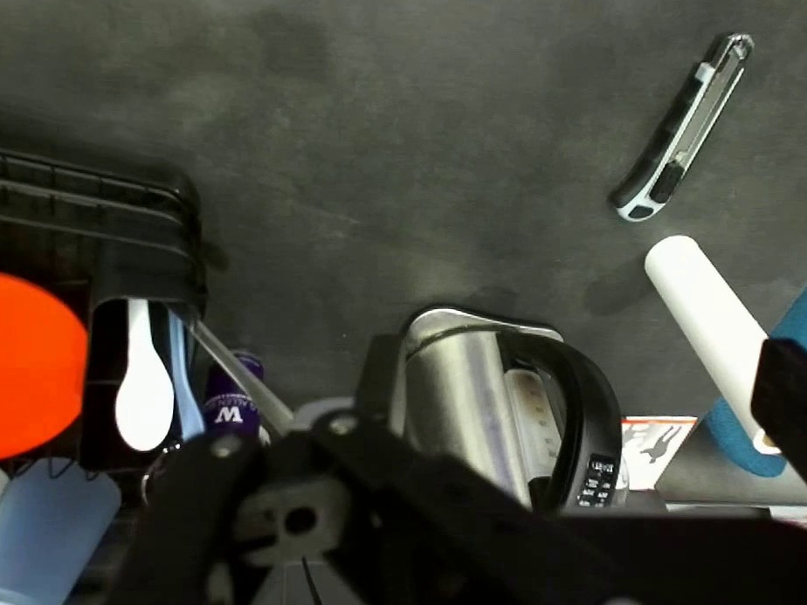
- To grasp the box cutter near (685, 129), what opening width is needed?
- 0.038 m.
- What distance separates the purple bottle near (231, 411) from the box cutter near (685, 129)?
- 0.441 m.
